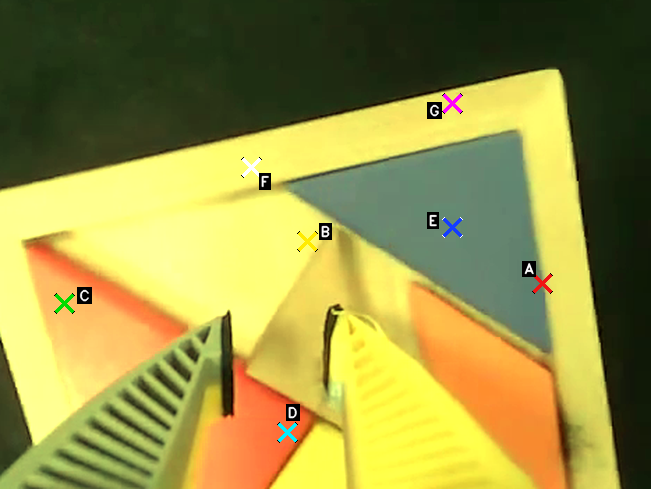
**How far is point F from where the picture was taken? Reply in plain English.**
Close to 13.4 cm.

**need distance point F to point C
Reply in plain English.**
About 5.0 cm apart.

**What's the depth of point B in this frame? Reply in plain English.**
The depth is 14.0 cm.

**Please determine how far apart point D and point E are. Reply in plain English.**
approx 5.8 cm

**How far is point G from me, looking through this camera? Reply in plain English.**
Around 13.6 cm.

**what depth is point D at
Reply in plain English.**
The depth is 14.4 cm.

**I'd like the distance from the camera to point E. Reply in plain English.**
It's roughly 14.0 cm from the lens.

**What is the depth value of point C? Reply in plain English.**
The depth is 13.4 cm.

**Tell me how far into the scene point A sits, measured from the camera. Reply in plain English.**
I'd say 14.5 cm.

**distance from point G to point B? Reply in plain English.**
roughly 4.2 cm

